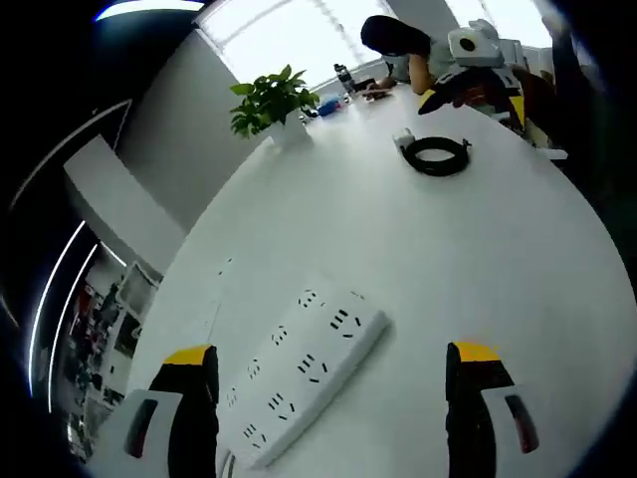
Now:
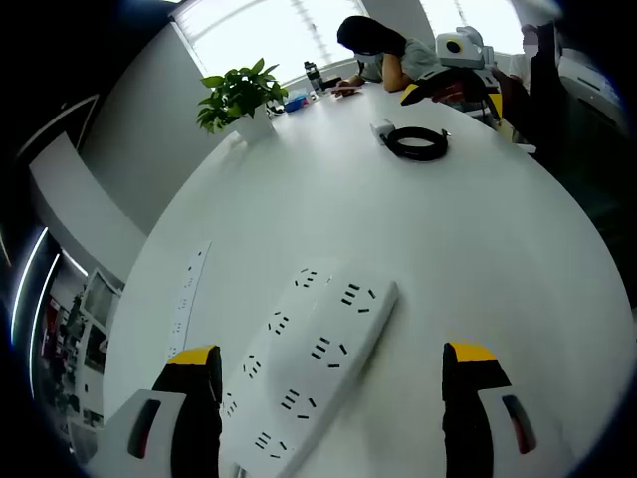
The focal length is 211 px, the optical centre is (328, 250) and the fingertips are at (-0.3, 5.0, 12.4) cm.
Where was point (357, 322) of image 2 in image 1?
[340, 345]
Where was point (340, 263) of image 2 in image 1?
[334, 290]
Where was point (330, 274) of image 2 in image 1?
[325, 299]
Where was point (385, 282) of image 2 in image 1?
[372, 312]
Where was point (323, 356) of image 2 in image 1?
[307, 370]
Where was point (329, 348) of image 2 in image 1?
[313, 364]
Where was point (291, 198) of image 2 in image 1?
[313, 212]
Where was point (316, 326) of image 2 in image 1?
[306, 344]
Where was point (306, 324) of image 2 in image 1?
[298, 341]
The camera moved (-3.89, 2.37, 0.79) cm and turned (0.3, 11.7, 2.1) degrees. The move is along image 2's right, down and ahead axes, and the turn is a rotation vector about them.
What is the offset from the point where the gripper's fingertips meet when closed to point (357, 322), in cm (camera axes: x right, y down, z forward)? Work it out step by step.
Match in image 1: (340, 345)
Lens distortion: small
Without the rotation = (340, 345) rotated by (-0.3, -11.7, -2.1) degrees = (300, 347)
Parallax in x = 300 − 357 = -57 px
Pixels from centre = 300 − 328 = -28 px
Depth = (focal length × move right − pixels from centre × move ahead) / parallax = (211 × (-3.89) − (-28) × 0.79) / (-57) = (-820.79 − (-22.12)) / (-57) = -798.67 / (-57) = 14.0 cm
Right of the camera ≈ 2.1 cm
Down from the camera ≈ 5.0 cm
Offset = (right, down, depth) − fingertips = (2.1, 5.0, 14.0) − (-0.3, 5.0, 12.4) = (2.4, 0.0, 1.6) cm
Would closing now pinch that exact spot? no
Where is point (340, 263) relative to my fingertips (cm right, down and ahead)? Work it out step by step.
Match in image 1: (334, 290)
Lens distortion: small
Without the rotation = (334, 290) rotated by (-0.3, -11.7, -2.1) degrees = (292, 292)
Parallax in x = 292 − 340 = -48 px
Pixels from centre = 292 − 328 = -36 px
Depth = (focal length × move right − pixels from centre × move ahead) / parallax = (211 × (-3.89) − (-36) × 0.79) / (-48) = (-820.79 − (-28.44)) / (-48) = -792.35 / (-48) = 16.5 cm
Right of the camera = (x − centre x) × depth / focal length = (340 − 328) × 16.5 / 211 = 0.9 cm
Down from the camera = (y − centre y) × depth / focal length = (263 − 250) × 16.5 / 211 = 1.0 cm
Offset = (right, down, depth) − fingertips = (0.9, 1.0, 16.5) − (-0.3, 5.0, 12.4) = (1.2, -4.0, 4.1) cm
Would closing now pinch that exact spot? no
